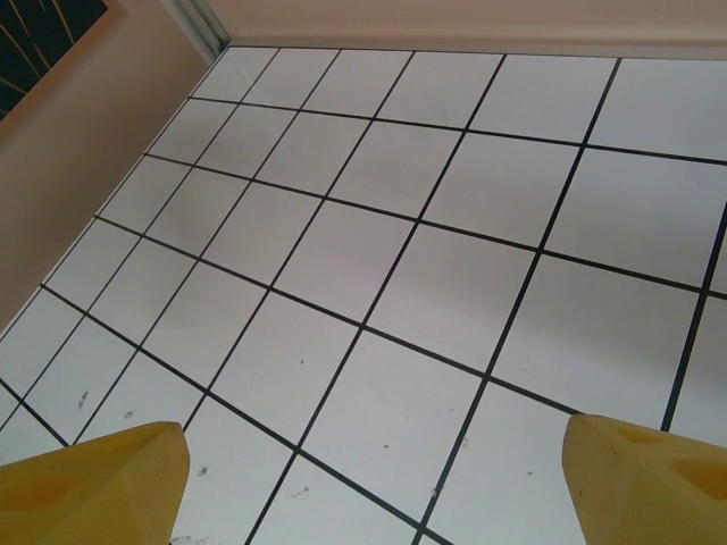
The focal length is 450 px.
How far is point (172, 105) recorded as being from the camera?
0.657m

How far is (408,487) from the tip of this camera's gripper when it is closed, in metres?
0.211

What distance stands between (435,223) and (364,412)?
0.159m

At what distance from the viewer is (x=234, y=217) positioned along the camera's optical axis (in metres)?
0.455

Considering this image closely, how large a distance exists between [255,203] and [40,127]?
31.2cm

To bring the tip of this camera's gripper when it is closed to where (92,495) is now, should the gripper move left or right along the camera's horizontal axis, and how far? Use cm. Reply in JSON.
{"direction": "left", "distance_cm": 4.1}

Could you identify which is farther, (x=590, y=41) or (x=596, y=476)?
(x=590, y=41)

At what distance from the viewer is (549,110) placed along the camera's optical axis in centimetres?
37.7

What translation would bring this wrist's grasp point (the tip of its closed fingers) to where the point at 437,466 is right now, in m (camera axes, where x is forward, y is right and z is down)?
(0.186, 0.045, 0.083)

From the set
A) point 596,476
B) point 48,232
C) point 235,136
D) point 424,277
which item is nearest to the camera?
point 596,476

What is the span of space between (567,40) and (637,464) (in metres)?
0.451

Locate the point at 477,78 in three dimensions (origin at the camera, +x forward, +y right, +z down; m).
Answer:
(0.426, 0.109, -0.189)

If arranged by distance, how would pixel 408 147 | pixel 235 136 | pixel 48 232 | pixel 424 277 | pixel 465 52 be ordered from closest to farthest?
pixel 424 277 → pixel 408 147 → pixel 465 52 → pixel 235 136 → pixel 48 232

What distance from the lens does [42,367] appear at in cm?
45.1

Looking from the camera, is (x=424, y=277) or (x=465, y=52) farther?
(x=465, y=52)

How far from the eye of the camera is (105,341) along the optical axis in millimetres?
437

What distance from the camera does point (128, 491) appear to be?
73 millimetres

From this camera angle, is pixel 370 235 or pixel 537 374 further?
pixel 370 235

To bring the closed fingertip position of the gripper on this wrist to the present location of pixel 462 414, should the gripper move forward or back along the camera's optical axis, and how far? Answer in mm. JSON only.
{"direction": "forward", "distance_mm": 194}

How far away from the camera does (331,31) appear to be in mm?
554

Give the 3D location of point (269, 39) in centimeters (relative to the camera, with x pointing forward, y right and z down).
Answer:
(60.5, -12.7, -32.4)

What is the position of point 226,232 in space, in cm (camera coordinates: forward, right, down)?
(44.9, -13.7, -4.5)

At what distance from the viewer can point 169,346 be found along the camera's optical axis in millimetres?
404

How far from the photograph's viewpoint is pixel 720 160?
305 millimetres

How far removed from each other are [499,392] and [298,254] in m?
0.208

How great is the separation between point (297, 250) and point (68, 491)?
345 mm

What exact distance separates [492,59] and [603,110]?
0.412 feet
